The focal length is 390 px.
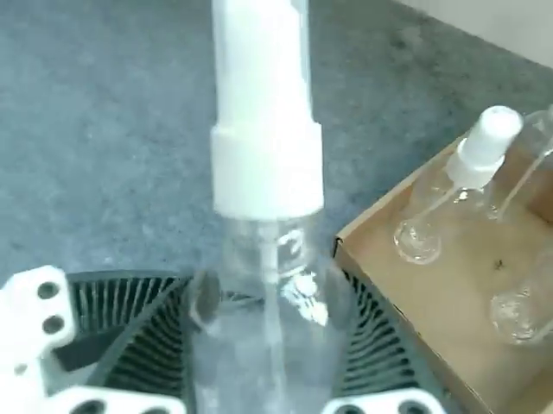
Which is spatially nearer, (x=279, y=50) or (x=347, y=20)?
(x=279, y=50)

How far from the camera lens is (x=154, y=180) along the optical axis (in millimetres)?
328

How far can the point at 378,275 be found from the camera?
11.12 inches

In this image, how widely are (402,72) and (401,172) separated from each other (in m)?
0.111

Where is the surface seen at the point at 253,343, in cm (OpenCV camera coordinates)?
(-0.8, 3.3, 9.5)

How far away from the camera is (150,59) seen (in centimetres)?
39.3

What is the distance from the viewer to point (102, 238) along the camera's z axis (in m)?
0.306

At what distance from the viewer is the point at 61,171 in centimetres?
33.7

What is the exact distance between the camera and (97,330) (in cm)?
11.7

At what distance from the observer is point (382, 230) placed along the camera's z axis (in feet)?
0.976

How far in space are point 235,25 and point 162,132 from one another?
0.284m

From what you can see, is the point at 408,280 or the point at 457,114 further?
the point at 457,114

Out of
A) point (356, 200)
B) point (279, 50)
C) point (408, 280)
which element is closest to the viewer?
point (279, 50)

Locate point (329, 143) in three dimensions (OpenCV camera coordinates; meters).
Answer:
(0.037, -0.056, 0.337)

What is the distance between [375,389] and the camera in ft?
0.263

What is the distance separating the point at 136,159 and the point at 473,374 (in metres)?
0.304

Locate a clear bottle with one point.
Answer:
[268,285]

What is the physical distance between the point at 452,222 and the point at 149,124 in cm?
27.2
